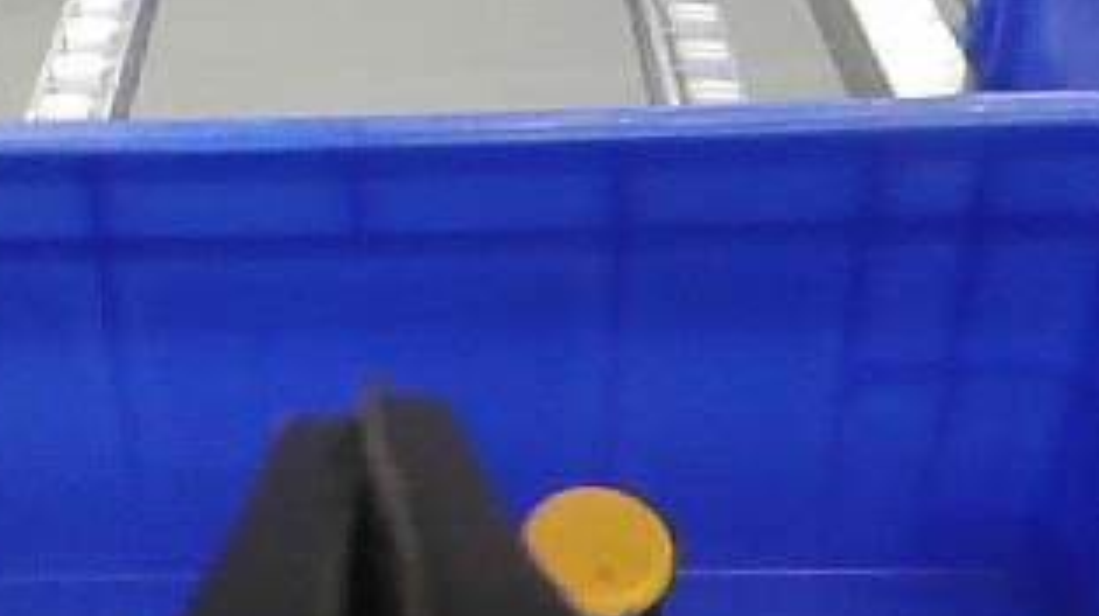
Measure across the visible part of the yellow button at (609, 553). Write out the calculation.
Physical size ≈ 3.6 cm
Edge pixels: (561, 495), (652, 605)
Apparent size = √((652 - 561)² + (605 - 495)²) = 143 px
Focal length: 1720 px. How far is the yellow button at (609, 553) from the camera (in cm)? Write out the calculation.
Distance from the camera = focal length × physical size / apparent size = 1720 × 3.6 / 143 = 43.3 cm
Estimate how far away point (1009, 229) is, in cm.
45.9
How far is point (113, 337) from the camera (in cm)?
48.4
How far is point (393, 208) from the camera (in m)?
0.46
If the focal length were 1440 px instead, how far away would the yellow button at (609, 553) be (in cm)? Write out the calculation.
Distance from the camera = focal length × physical size / apparent size = 1440 × 3.6 / 143 = 36.3 cm
